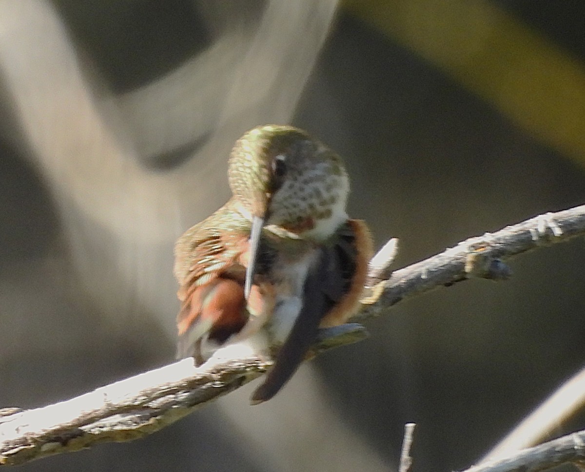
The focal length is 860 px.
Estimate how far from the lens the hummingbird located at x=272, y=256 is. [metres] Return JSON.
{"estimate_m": 0.162}
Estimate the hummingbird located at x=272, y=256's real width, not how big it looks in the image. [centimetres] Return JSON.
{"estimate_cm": 3.5}
